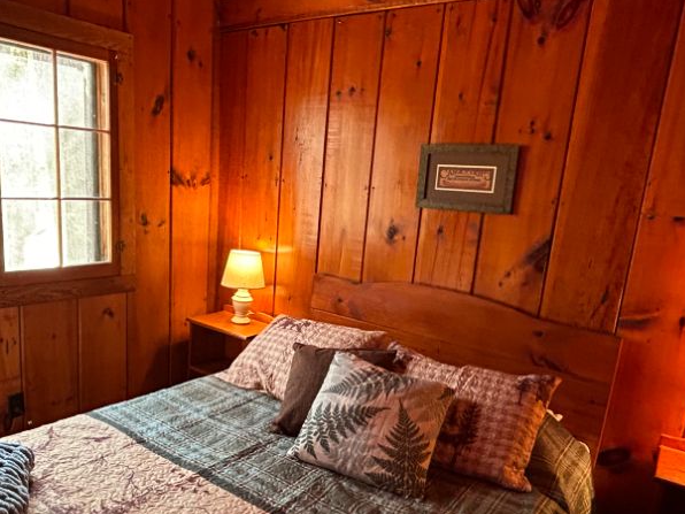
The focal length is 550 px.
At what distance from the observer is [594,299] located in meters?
2.13

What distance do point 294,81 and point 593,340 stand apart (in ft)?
6.02

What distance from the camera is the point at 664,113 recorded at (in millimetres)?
2006

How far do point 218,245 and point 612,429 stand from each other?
2220mm

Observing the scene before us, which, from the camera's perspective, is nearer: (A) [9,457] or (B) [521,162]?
(A) [9,457]

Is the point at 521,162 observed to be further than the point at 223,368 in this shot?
No

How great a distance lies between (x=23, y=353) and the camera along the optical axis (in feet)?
7.73

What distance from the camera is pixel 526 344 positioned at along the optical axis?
2.20 m

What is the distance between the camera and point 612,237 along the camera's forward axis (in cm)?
210

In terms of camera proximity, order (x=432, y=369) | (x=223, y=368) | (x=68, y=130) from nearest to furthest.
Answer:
(x=432, y=369) < (x=68, y=130) < (x=223, y=368)

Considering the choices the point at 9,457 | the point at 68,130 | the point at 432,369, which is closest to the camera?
the point at 9,457

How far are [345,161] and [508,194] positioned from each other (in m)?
0.80

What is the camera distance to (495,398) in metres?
1.85

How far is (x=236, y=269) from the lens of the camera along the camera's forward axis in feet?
9.40

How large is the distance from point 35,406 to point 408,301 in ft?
5.93

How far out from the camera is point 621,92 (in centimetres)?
207

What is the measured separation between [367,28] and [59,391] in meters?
2.22

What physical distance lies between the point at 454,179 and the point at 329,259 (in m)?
0.74

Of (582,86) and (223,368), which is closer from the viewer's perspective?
(582,86)

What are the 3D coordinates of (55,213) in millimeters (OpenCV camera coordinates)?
(-1317, -195, 2454)

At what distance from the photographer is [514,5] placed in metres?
2.24

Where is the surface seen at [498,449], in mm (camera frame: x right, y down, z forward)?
(489, 614, 1734)

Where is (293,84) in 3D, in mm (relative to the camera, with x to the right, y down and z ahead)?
(-257, -852, 2866)
